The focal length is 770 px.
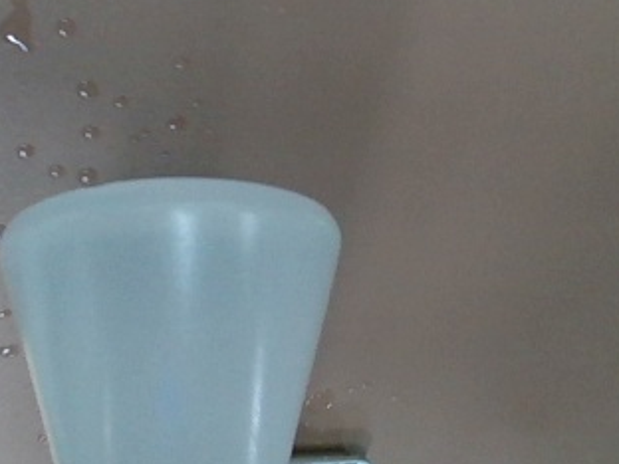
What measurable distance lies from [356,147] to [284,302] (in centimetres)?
31.7

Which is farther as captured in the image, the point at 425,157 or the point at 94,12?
the point at 425,157

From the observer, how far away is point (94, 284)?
0.131 meters

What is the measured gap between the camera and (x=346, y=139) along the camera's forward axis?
0.443 meters

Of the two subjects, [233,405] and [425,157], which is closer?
[233,405]

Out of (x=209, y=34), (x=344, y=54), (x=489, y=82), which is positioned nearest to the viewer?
(x=209, y=34)

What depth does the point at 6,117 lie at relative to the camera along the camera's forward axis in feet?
1.203

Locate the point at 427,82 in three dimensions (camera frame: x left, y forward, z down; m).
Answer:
(-0.065, 0.437, -0.084)

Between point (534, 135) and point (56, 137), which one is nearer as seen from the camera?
point (56, 137)

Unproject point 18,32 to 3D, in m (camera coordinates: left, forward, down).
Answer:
(0.135, 0.346, -0.093)

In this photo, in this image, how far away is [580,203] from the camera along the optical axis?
21.01 inches

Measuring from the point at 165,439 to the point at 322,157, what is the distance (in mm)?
326

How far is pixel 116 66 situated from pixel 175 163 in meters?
0.065

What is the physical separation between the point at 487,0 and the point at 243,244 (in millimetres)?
331

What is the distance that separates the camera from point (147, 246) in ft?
0.426

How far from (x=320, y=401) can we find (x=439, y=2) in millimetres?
295

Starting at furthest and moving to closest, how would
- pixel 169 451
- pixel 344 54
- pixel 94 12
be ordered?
pixel 344 54 > pixel 94 12 > pixel 169 451

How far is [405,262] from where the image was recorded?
1.687 feet

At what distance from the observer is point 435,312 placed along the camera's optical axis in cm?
55.0

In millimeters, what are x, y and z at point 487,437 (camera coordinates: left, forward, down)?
(-147, 659, 172)

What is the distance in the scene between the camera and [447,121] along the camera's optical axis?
459 millimetres

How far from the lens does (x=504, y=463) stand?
0.689m

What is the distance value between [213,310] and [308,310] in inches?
0.81
